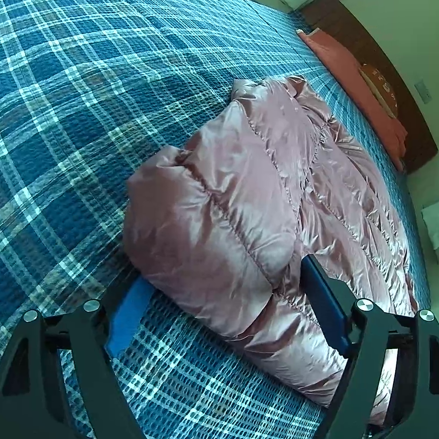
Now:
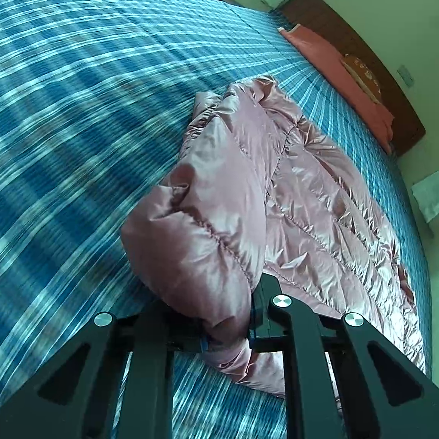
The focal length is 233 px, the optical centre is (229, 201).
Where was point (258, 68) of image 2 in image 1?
[275, 67]
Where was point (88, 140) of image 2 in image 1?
[27, 157]
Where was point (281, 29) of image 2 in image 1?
[300, 31]
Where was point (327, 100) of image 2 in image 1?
[344, 110]
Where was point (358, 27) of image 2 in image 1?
[379, 37]
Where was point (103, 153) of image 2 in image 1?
[44, 178]
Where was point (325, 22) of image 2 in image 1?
[345, 29]
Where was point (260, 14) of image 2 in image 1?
[279, 14]
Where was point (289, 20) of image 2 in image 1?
[309, 23]
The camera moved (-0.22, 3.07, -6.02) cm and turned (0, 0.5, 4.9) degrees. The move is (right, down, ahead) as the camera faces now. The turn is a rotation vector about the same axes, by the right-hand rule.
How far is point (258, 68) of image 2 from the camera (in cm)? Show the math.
In image 1: (275, 67)
Lens distortion: too large to triangulate
Depth ≈ 42.8 cm
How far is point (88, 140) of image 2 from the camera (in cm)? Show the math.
In image 1: (27, 157)
Lens distortion: too large to triangulate
Depth ≈ 14.2 cm
